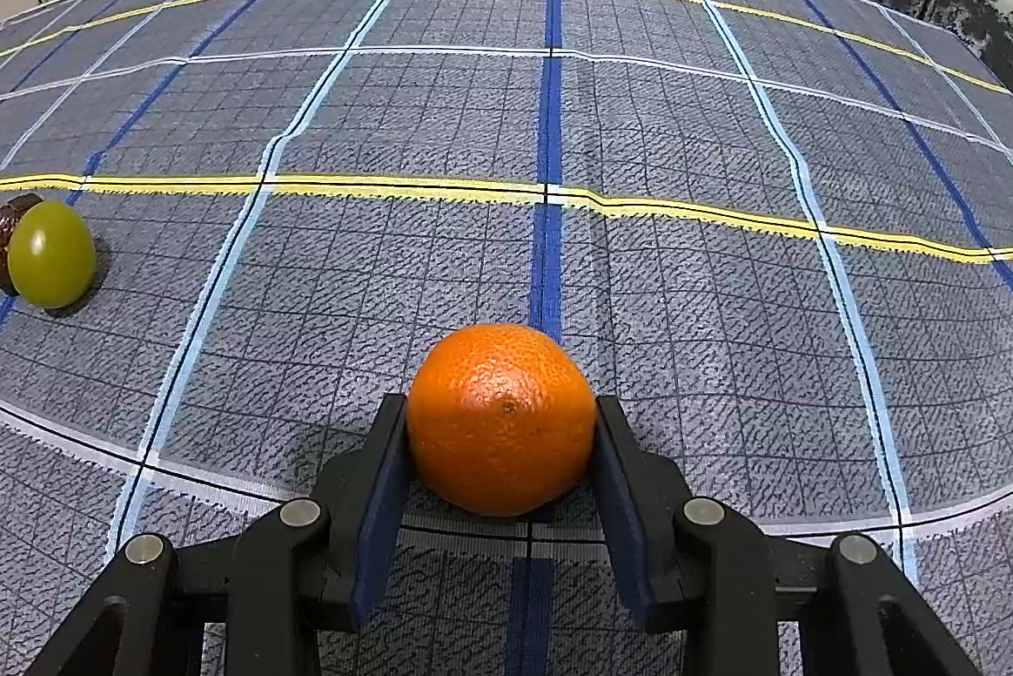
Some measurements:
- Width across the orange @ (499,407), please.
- roughly 3.7cm
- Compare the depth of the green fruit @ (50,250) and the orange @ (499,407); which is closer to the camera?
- The orange.
